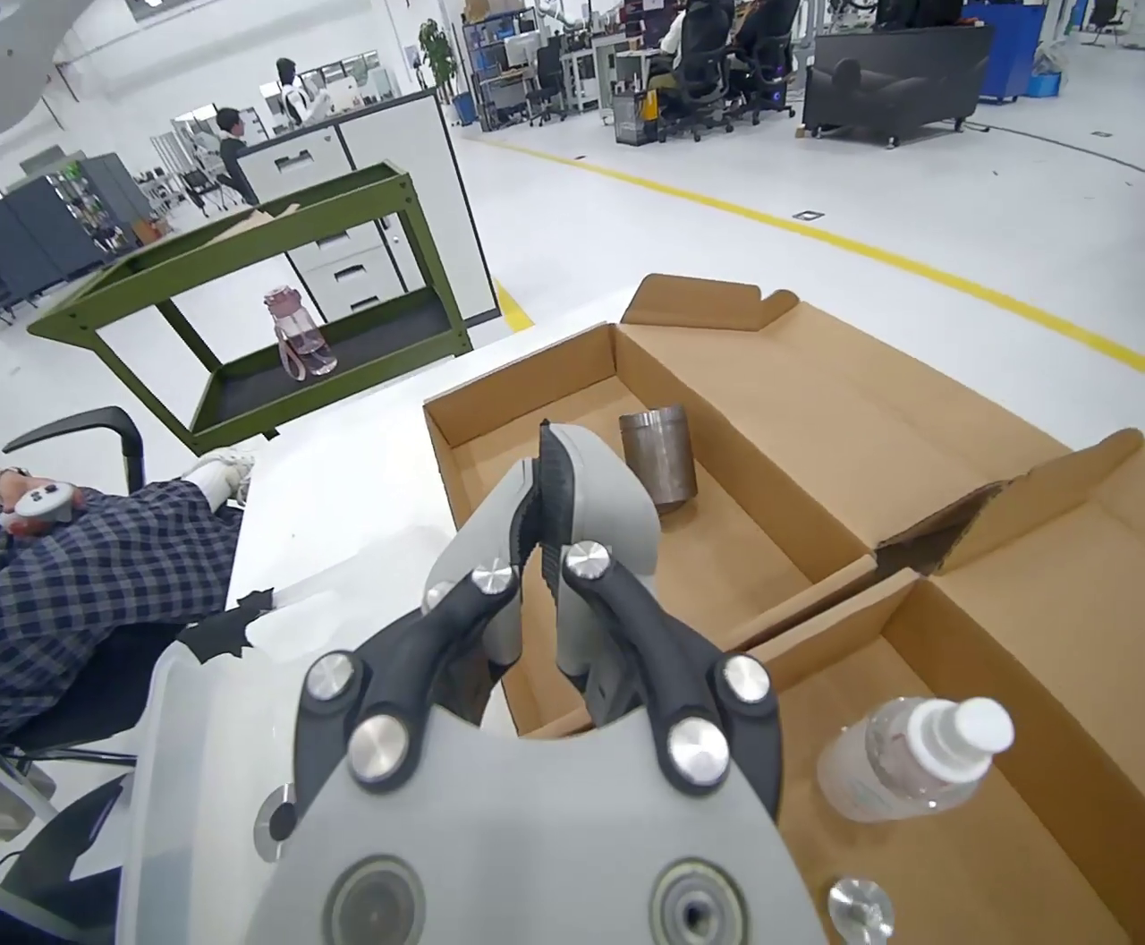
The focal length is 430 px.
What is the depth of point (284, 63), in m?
4.379
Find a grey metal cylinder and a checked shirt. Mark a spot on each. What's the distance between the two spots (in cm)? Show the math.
Grey metal cylinder: at (658, 455), depth ~ 32.2 cm
Checked shirt: at (99, 571), depth ~ 41.6 cm
Offset across the image ~ 55.6 cm
Depth offset = 41.6 - 32.2 = 9.4 cm
Distance = sqrt(offset across the image**2 + depth offset**2) = sqrt(55.6**2 + 9.4**2) = 56.4 cm
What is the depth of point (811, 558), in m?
0.274
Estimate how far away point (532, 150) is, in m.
4.479
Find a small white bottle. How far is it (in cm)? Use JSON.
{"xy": [908, 762], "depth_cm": 13.4}
